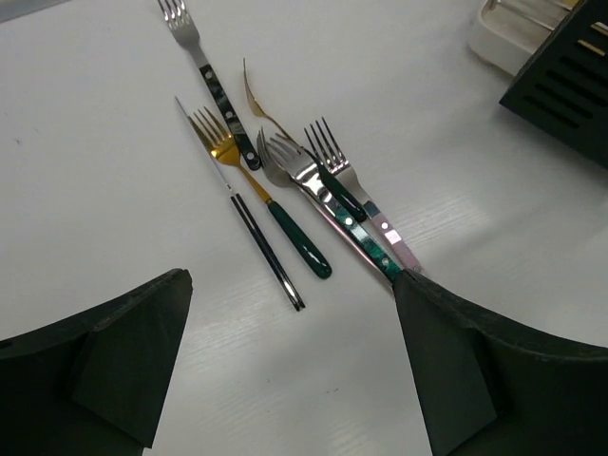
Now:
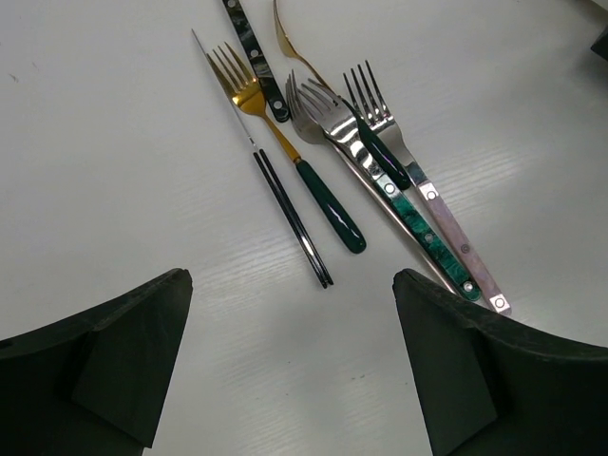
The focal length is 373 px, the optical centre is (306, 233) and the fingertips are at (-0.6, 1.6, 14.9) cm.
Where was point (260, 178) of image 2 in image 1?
[237, 218]
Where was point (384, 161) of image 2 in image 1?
[342, 198]
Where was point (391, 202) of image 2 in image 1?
[351, 233]
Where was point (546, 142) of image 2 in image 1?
[478, 179]
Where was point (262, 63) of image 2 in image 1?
[236, 122]
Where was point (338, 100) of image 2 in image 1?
[301, 150]
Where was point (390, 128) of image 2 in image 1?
[347, 171]
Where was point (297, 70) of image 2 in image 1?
[266, 127]
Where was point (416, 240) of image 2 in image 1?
[374, 265]
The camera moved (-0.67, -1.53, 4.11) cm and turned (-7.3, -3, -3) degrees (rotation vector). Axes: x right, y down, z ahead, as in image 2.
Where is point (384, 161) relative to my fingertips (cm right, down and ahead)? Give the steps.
Same point in image 1: (342, 198)
Lens distortion: small
Corrected for the turn = (342, 198) rotated by (7.3, 3, 3) degrees = (366, 151)
Disparity in x = 366 - 384 = -18 px
Pixels from centre = 366 - 306 = 60 px
Depth = (focal length * move right - pixels from centre * move ahead) / disparity = (373 * (-0.67) - 60 * 4.11) / (-18) = (-249.91 - 246.6) / (-18) = -496.51 / (-18) = 27.6 cm
Right of the camera = (x - centre x) * depth / focal length = (384 - 306) * 27.6 / 373 = 5.8 cm
Down from the camera = (y - centre y) * depth / focal length = (161 - 233) * 27.6 / 373 = -5.3 cm
Offset = (right, down, depth) - fingertips = (5.8, -5.3, 27.6) - (-0.6, 1.6, 14.9) = (6.4, -6.9, 12.7) cm
Between the fingers? no
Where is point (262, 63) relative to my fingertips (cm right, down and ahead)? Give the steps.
Same point in image 1: (236, 122)
Lens distortion: small
Corrected for the turn = (236, 122) rotated by (7.3, 3, 3) degrees = (261, 66)
Disparity in y = 66 - 63 = 3 px, too small to triangulate
Estimated depth ~ 28.9 cm
Right of the camera = (x - centre x) * depth / focal length = (262 - 306) * 28.9 / 373 = -3.4 cm
Down from the camera = (y - centre y) * depth / focal length = (63 - 233) * 28.9 / 373 = -13.2 cm
Offset = (right, down, depth) - fingertips = (-3.4, -13.2, 28.9) - (-0.6, 1.6, 14.9) = (-2.8, -14.8, 14.0) cm
Between the fingers? no
